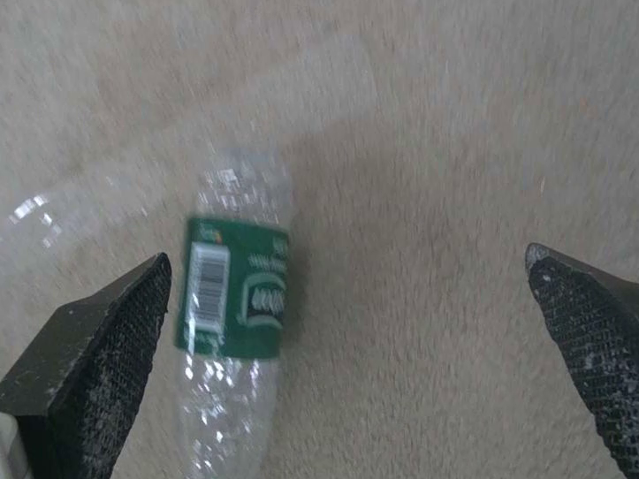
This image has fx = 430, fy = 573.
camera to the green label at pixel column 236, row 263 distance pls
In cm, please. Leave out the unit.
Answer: 22
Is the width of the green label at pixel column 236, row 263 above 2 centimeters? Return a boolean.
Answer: True
